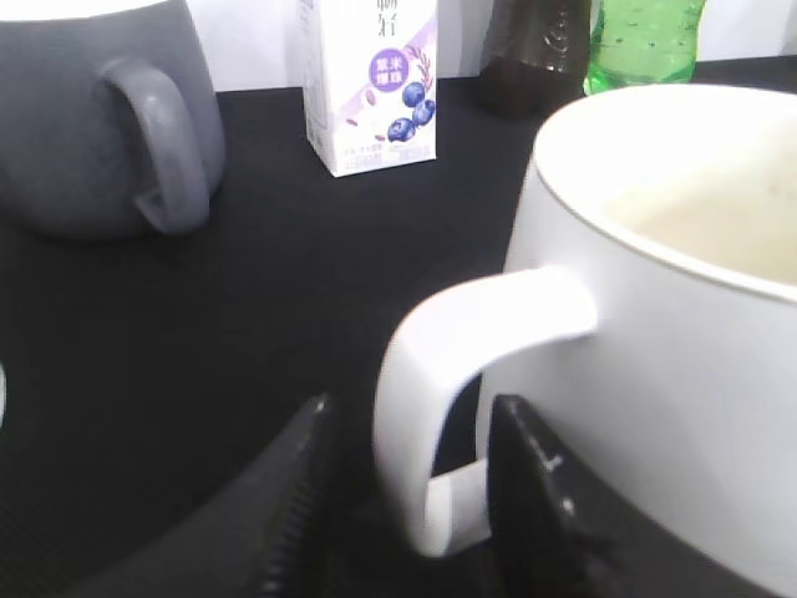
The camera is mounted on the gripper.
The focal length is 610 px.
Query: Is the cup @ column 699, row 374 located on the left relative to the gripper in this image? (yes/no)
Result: No
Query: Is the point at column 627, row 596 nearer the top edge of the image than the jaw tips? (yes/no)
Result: No
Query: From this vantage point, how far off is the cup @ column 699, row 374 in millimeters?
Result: 80 mm
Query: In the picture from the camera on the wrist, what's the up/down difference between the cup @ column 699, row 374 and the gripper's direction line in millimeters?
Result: Up 36 mm
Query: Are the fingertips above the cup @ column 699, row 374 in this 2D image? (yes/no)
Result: No
